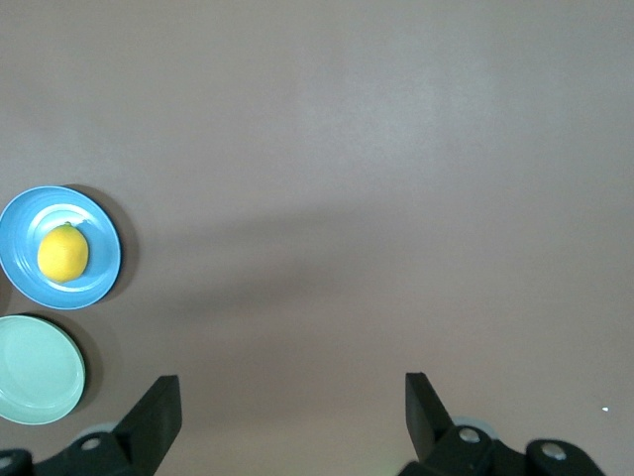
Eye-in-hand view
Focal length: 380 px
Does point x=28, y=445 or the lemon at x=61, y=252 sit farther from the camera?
Point x=28, y=445 lies farther out.
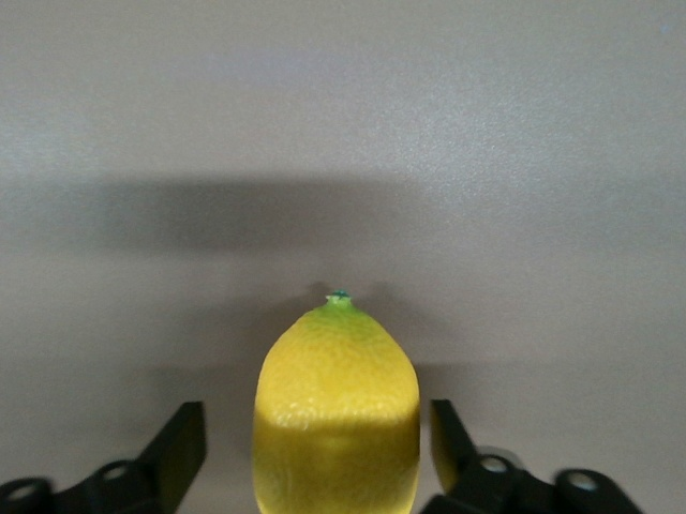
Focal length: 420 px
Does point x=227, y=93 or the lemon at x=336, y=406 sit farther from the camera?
Point x=227, y=93 lies farther out.
